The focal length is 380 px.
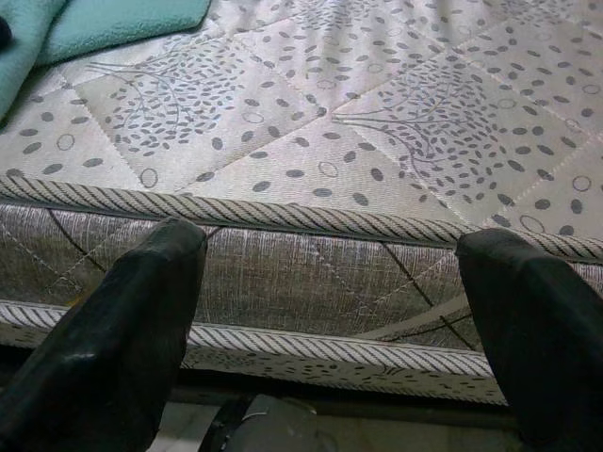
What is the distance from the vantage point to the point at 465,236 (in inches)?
3.94

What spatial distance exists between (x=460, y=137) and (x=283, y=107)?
95mm

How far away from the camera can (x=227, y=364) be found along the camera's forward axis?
9.19 inches

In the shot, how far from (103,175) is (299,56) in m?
0.133

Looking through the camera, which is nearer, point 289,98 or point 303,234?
point 303,234

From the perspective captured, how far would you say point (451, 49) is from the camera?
0.246 meters

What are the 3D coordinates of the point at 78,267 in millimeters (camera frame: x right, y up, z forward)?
(-100, -20, 172)

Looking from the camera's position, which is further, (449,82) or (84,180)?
(449,82)

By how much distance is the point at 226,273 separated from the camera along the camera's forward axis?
0.170 m

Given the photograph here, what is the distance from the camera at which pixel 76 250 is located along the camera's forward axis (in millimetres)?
168

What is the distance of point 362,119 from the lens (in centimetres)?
20.7

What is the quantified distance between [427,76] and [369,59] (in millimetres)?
36

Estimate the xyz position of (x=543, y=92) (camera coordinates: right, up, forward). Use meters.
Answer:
(0.141, 0.077, 0.226)

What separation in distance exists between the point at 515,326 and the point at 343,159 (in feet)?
0.422

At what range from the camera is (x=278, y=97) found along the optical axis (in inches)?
8.41

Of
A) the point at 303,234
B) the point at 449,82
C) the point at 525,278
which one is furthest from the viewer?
the point at 449,82

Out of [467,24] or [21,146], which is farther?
[467,24]

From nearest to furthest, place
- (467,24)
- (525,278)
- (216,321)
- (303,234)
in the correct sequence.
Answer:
(525,278), (303,234), (216,321), (467,24)

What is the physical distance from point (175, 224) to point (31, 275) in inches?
4.79

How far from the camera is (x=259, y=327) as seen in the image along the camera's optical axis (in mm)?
192

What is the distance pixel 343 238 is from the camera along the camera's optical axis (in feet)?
0.548

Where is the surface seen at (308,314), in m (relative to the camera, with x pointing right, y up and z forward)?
(0.003, -0.043, 0.182)

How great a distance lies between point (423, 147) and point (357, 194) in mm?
48
